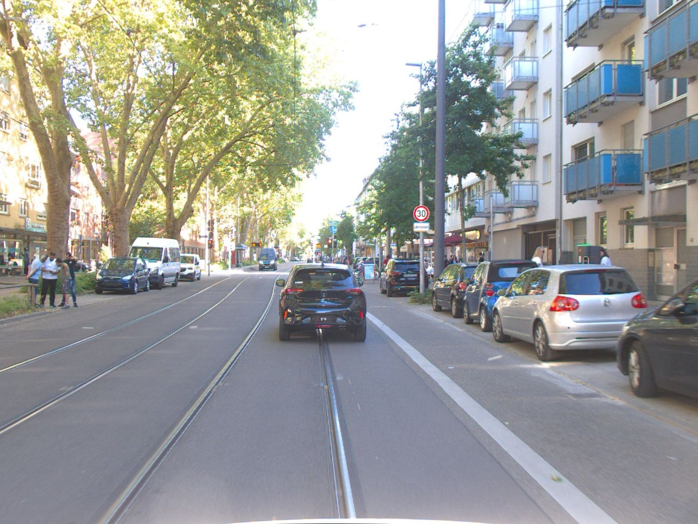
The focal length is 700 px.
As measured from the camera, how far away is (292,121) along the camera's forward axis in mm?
50922

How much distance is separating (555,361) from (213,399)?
598 centimetres

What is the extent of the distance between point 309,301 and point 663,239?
47.3ft

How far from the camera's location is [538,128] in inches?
1313

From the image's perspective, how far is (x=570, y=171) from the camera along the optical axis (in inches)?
1029

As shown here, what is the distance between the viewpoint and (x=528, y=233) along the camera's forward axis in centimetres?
3639

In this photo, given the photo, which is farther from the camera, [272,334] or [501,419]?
[272,334]

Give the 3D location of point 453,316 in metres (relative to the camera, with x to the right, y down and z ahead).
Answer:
(2.90, 1.45, 19.73)

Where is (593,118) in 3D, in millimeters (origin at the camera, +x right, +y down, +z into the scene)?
(8997, -4995, 26093)

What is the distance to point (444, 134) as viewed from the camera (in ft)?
79.4

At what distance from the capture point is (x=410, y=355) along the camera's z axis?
11.7 meters

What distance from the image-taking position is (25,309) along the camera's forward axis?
20.6 meters

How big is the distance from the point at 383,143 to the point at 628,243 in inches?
922

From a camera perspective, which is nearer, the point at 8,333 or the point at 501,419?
the point at 501,419

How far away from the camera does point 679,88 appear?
23.2m

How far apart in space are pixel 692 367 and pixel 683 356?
0.73ft

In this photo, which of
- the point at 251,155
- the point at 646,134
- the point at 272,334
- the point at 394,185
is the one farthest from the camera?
the point at 251,155

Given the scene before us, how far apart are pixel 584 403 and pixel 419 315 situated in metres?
12.1

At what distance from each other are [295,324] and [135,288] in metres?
20.3

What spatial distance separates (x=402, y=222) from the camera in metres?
47.2

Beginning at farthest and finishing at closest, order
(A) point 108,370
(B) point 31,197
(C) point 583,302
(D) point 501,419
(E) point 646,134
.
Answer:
(B) point 31,197, (E) point 646,134, (C) point 583,302, (A) point 108,370, (D) point 501,419

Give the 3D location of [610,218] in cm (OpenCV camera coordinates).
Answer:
(952, -151, 2585)

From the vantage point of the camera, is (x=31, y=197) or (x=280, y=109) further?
(x=31, y=197)
